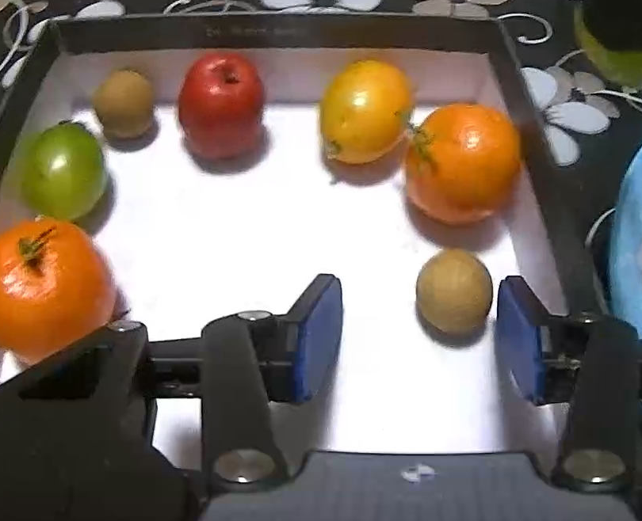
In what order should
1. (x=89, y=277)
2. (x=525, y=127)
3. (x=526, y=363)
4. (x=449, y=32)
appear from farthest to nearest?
(x=449, y=32)
(x=525, y=127)
(x=89, y=277)
(x=526, y=363)

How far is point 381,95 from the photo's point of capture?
0.191m

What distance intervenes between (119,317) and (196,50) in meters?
0.101

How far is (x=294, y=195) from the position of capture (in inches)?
8.04

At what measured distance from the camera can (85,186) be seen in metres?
0.182

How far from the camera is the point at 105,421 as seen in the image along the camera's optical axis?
7.3 centimetres

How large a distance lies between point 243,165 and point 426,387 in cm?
10.1

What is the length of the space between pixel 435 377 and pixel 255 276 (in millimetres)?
63

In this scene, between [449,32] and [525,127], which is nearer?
[525,127]

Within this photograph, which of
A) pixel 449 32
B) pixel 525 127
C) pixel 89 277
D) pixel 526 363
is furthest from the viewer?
pixel 449 32

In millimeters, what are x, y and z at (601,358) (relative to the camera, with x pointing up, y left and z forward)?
(-17, -42, 84)

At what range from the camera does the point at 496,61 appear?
201 millimetres

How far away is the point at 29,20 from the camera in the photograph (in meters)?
0.262

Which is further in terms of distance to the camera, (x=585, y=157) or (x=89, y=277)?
(x=585, y=157)

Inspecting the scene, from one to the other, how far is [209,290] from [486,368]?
0.286 ft

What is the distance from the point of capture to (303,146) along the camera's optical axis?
8.51 inches

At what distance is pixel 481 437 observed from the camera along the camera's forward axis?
0.160 metres

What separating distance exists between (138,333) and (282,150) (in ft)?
0.408

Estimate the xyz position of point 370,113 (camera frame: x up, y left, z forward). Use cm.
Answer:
(4.8, -1.6, 18.9)

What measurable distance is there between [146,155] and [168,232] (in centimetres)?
3.6

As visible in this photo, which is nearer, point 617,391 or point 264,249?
point 617,391

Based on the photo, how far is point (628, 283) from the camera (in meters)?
0.156

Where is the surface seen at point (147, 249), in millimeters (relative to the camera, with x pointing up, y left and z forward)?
(2, 58, 192)
